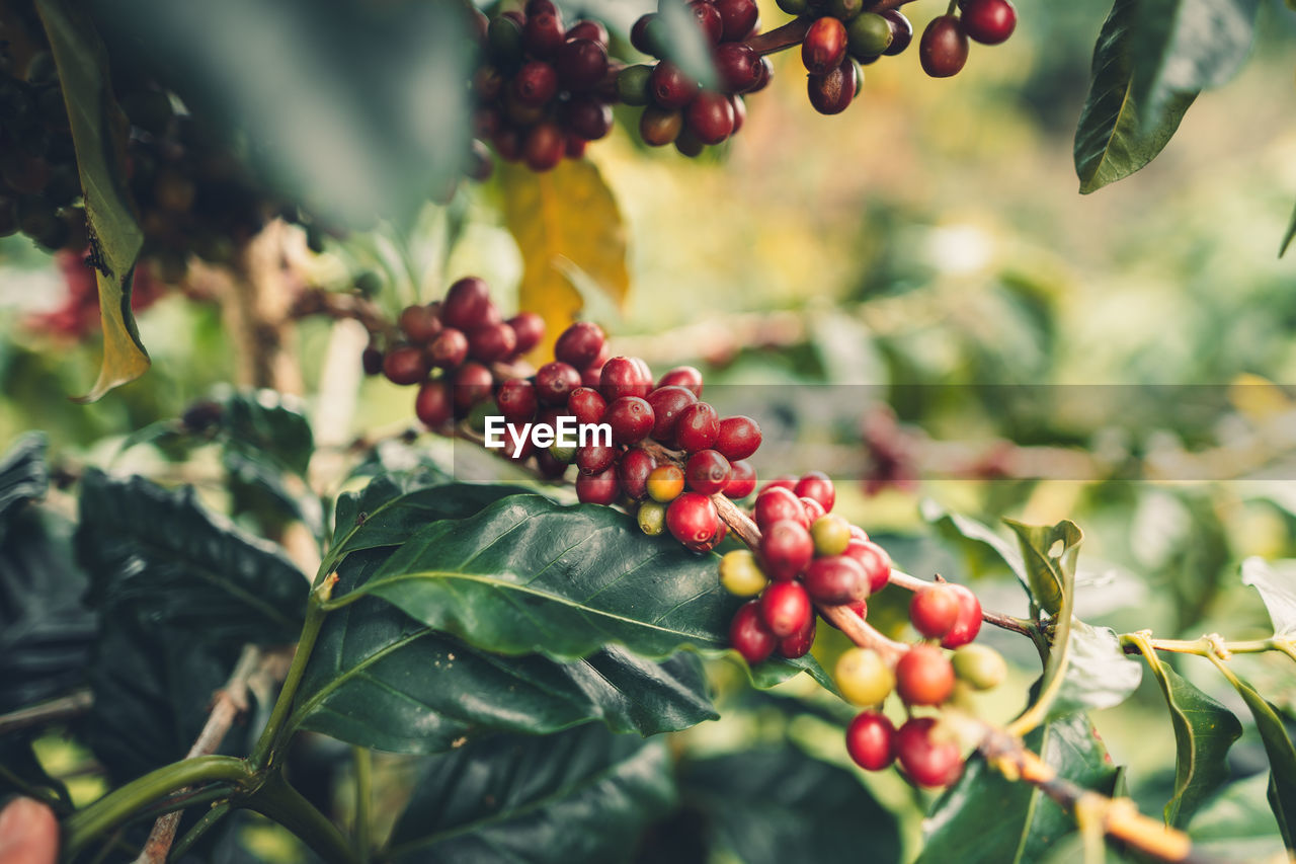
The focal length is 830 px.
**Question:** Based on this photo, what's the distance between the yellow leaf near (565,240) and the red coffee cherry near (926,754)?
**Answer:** Around 204 mm, point to point.

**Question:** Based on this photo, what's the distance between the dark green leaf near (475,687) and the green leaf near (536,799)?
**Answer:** Around 99 mm, point to point.

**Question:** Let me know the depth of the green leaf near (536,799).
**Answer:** 258 mm.

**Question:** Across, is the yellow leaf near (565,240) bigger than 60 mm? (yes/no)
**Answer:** no

